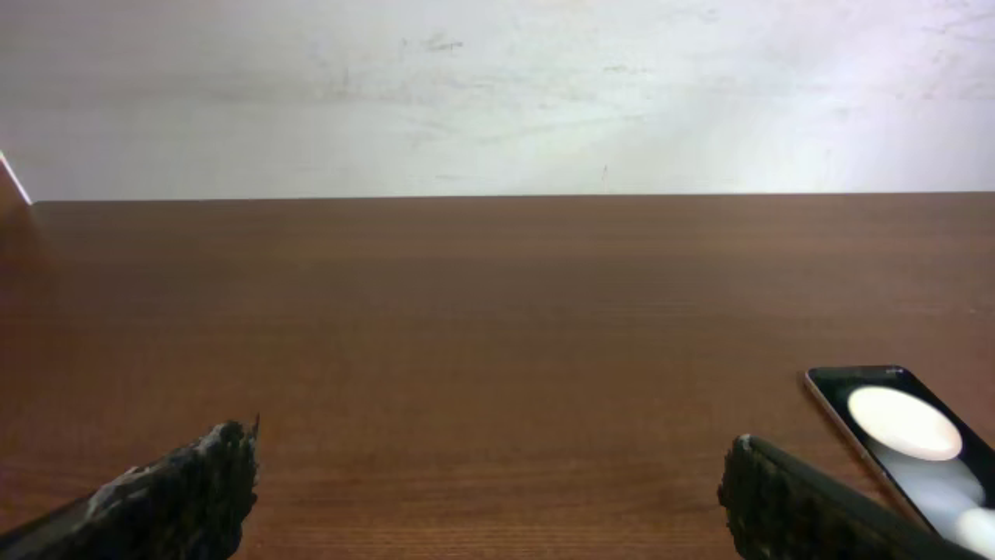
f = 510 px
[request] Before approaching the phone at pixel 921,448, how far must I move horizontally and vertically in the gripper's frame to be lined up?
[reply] Right 0.247 m and down 0.143 m.
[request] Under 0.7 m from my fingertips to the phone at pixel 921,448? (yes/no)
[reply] Yes.
